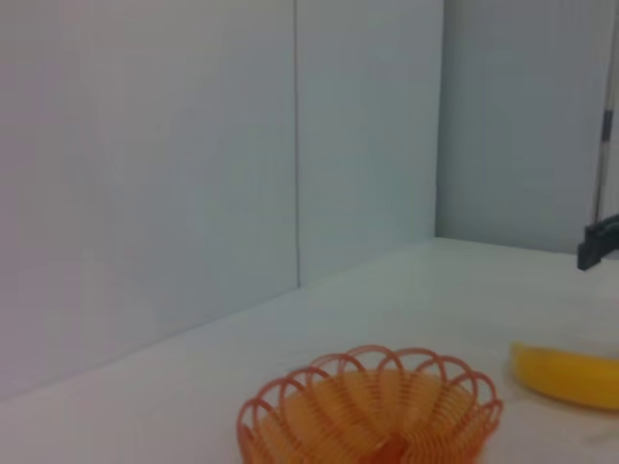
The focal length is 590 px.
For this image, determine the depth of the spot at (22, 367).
From the lens, the spot at (22, 367) is about 47 centimetres away.

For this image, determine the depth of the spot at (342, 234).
From the lens, the spot at (342, 234) is about 78 centimetres away.

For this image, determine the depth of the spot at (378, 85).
From the lens, the spot at (378, 85) is about 79 centimetres away.

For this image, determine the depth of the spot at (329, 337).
From the lens, the spot at (329, 337) is about 58 centimetres away.

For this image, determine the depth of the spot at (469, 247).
From the lens, the spot at (469, 247) is about 92 centimetres away.

